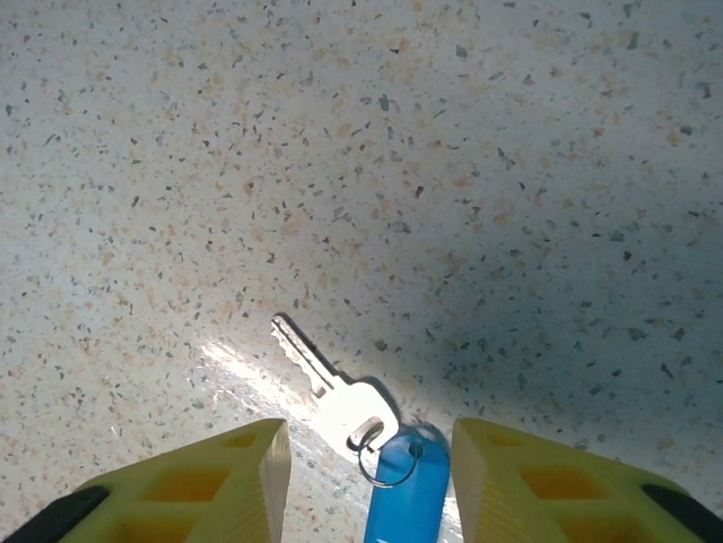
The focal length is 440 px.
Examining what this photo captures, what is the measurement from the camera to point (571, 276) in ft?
0.399

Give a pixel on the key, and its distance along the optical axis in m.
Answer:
(328,379), 0.141 m

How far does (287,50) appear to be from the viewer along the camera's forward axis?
143 millimetres

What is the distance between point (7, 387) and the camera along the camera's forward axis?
0.586 feet

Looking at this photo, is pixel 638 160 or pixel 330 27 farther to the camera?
pixel 330 27

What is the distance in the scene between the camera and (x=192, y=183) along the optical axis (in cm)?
15.4

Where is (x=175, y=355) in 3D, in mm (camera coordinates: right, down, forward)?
(-67, 28, 156)

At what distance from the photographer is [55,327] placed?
0.171 meters

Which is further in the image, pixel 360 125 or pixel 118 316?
pixel 118 316

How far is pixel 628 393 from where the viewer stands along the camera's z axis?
118 mm

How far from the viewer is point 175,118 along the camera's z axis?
155 mm

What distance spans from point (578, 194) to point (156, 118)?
0.142m

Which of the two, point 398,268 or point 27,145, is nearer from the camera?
point 398,268

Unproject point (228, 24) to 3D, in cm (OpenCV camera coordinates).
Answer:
(-4.6, -8.5, 14.9)

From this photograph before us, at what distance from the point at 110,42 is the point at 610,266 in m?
0.186

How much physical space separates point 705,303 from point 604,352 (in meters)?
0.027

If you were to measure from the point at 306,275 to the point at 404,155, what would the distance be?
48 mm

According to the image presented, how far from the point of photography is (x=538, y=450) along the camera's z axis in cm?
7.4
